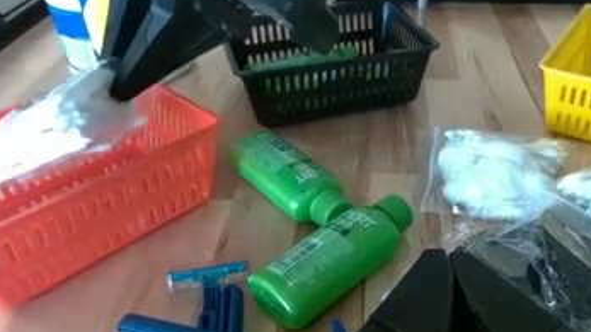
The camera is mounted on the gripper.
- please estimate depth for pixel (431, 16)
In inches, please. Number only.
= 24.8
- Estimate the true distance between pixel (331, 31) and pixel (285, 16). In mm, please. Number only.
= 36
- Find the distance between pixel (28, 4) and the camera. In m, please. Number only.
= 0.668
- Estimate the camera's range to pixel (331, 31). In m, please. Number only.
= 0.292
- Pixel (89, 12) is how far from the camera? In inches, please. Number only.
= 18.7
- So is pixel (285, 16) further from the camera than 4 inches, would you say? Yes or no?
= yes
